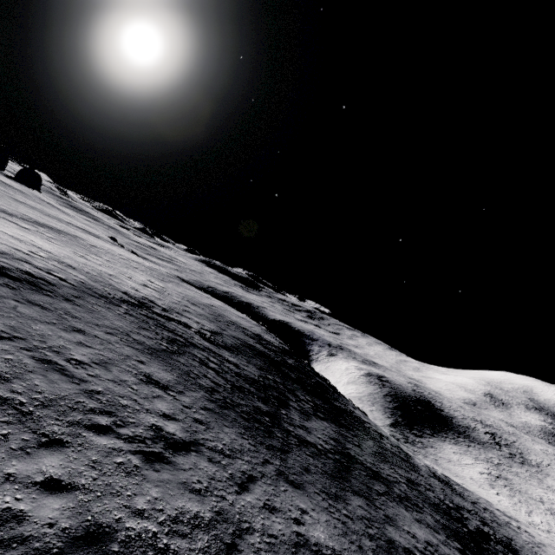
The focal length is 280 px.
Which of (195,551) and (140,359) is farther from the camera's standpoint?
(140,359)

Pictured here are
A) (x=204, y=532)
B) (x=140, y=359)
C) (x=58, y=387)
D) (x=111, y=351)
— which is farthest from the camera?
(x=140, y=359)

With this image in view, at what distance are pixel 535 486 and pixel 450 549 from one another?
240 feet

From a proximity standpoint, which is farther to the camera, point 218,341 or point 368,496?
point 218,341

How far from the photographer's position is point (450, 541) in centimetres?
1544

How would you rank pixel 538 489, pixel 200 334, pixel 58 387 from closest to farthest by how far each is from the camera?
pixel 58 387, pixel 200 334, pixel 538 489

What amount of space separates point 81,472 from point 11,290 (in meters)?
8.76

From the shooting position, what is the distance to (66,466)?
5633mm

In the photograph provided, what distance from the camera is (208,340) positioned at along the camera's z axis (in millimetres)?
19469

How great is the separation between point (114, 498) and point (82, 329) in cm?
744

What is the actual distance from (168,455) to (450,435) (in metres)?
89.8

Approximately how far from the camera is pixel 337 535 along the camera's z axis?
365 inches

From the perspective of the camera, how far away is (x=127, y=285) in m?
20.6

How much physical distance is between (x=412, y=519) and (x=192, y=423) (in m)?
13.7

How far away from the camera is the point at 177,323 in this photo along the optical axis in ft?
61.9

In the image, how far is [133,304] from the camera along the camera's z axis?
1728 cm

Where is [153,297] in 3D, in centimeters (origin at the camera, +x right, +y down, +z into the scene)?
(-954, 156, 2128)

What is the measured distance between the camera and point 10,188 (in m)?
47.2

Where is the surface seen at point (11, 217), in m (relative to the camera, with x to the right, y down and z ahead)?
(-23.09, -5.24, 24.11)

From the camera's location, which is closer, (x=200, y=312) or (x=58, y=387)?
(x=58, y=387)

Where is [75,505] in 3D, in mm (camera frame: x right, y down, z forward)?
(-3684, 4159, 5070)

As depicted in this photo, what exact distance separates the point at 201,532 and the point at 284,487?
176 inches

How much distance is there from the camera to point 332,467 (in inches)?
547
